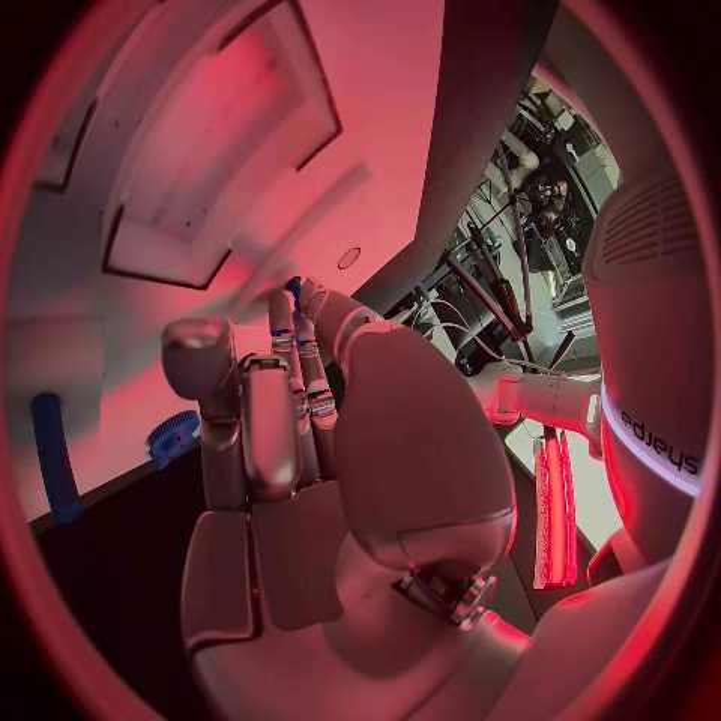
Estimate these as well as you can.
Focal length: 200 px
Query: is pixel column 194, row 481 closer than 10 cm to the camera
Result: no
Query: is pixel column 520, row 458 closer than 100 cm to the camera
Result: no
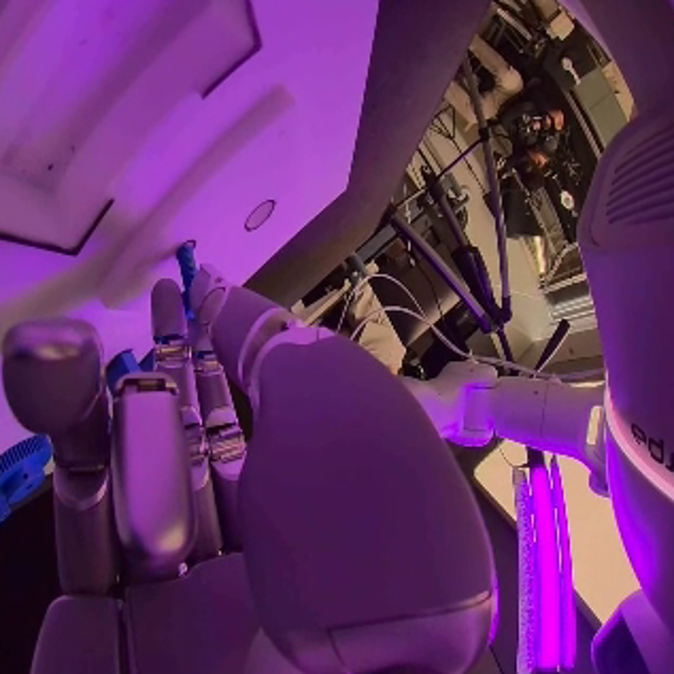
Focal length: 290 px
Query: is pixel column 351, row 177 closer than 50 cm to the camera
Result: yes
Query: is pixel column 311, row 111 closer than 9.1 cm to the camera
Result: no
